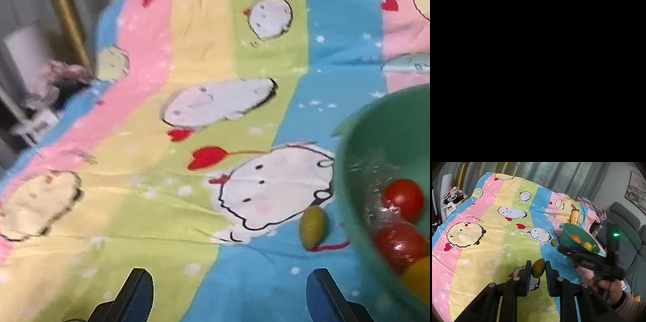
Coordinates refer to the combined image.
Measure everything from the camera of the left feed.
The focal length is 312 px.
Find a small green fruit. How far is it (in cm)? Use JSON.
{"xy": [313, 227], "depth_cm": 19.9}
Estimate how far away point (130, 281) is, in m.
0.104
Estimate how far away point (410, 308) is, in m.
0.085
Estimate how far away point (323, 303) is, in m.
0.097
